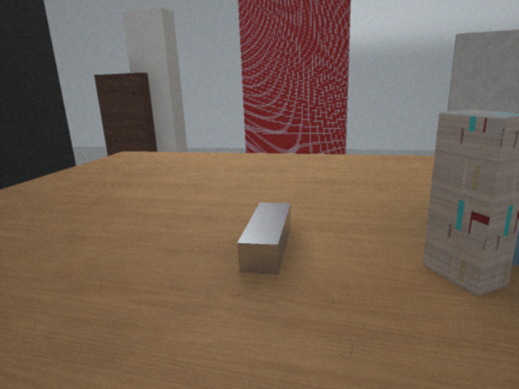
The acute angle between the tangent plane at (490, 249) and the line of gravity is 0 deg.
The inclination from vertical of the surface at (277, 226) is 89 deg.
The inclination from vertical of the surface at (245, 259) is 0 deg.
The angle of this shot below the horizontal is 18 deg.
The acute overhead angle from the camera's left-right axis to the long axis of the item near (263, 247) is 80 deg.
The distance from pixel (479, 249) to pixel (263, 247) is 12.2cm.
